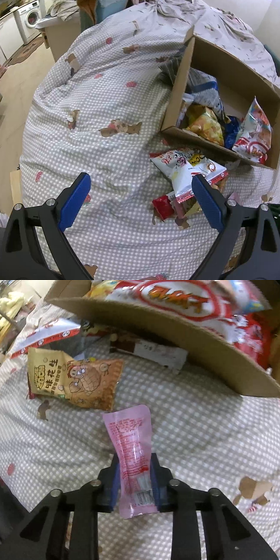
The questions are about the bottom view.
Query: depth from camera for the open brown cardboard box seen at <184, 339>
A) 139 mm
B) 87 mm
Result: B
Query: Say the depth of the grey checked quilt seen at <195, 431>.
A) 39 mm
B) 118 mm
C) 68 mm
D) 22 mm
Result: B
Query: Give me the depth of the spot at <213, 429>.
A) 115 mm
B) 30 mm
C) 59 mm
D) 15 mm
Result: A
Query: Which is closest to the camera between the spot at <128, 513> and the spot at <32, 473>?
A) the spot at <32, 473>
B) the spot at <128, 513>
Result: B
